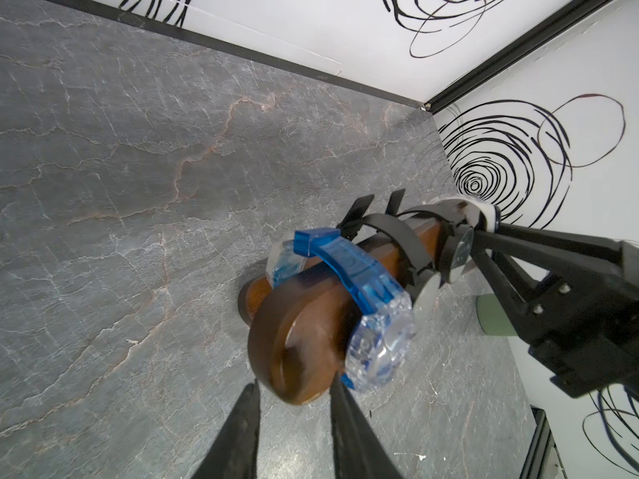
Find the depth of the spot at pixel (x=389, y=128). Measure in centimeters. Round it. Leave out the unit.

52

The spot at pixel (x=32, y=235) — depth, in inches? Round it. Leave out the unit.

6

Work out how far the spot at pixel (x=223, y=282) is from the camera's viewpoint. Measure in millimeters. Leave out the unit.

239

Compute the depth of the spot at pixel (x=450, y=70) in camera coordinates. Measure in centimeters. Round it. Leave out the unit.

61

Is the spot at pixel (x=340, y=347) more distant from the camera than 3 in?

Yes.

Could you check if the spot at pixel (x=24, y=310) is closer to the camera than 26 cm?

Yes.

